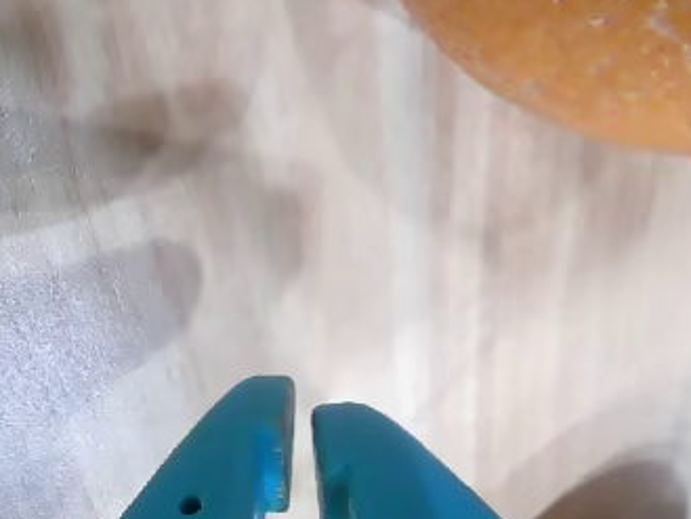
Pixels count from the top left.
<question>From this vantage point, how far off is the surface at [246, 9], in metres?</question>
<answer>Its depth is about 0.120 metres.</answer>
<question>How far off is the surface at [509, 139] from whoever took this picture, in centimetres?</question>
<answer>It's roughly 17.2 centimetres from the lens.</answer>
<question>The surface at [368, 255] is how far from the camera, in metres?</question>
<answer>0.159 metres, roughly.</answer>
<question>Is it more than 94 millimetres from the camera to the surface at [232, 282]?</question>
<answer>yes</answer>
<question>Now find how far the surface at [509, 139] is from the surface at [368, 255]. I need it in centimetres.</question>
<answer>The distance is about 4.4 centimetres.</answer>
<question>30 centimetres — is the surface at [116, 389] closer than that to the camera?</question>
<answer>yes</answer>
